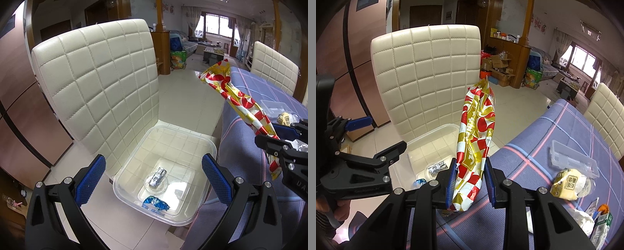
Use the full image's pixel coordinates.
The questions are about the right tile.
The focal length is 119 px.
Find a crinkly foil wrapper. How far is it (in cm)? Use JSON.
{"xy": [477, 134], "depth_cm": 13.7}
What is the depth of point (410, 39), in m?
0.239
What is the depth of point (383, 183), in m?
0.075
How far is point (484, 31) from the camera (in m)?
1.742
